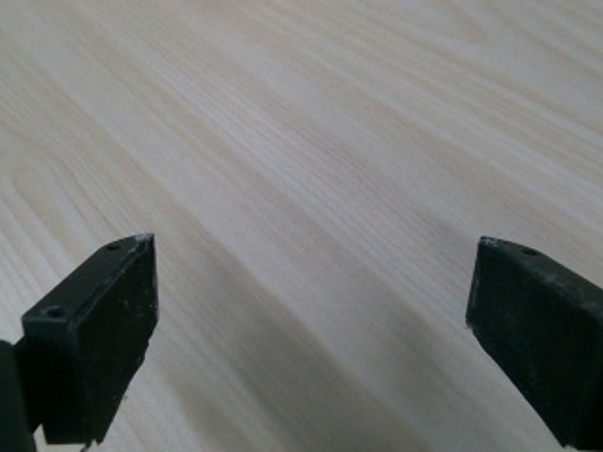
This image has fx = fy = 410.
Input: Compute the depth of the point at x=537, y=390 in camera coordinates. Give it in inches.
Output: 3.0
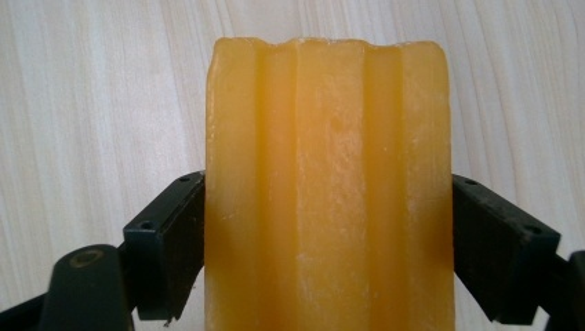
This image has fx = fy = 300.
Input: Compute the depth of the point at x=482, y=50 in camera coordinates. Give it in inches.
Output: 6.9
